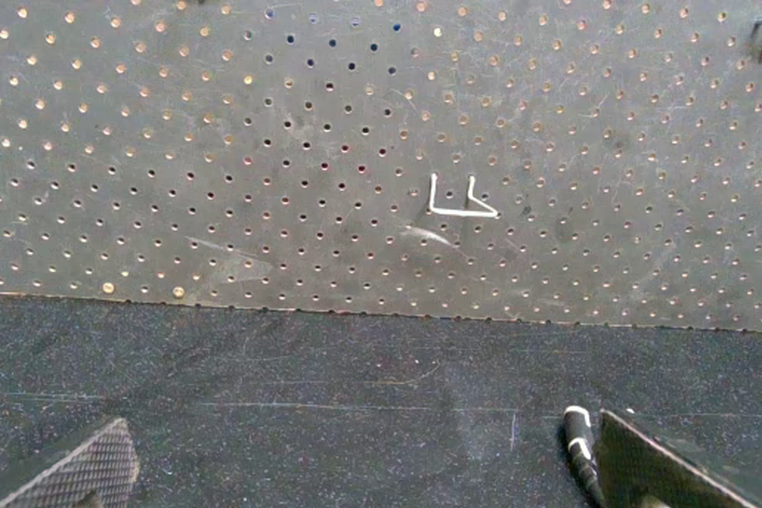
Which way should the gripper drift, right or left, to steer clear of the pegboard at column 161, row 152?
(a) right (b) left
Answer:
a
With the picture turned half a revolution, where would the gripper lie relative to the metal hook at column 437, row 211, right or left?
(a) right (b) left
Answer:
a
